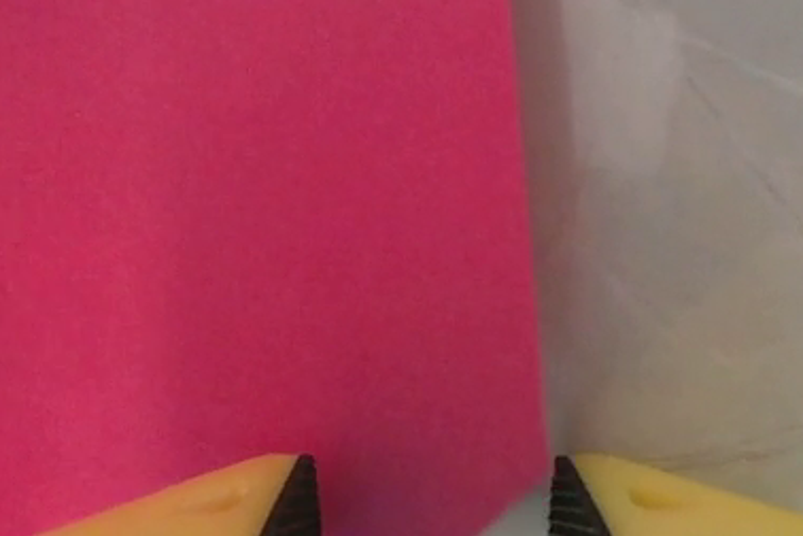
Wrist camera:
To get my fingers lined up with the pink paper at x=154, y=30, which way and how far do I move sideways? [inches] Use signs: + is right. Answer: -1.3
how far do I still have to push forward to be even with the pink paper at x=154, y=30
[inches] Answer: 1.1
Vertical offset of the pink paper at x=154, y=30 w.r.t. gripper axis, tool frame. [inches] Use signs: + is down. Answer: -1.8
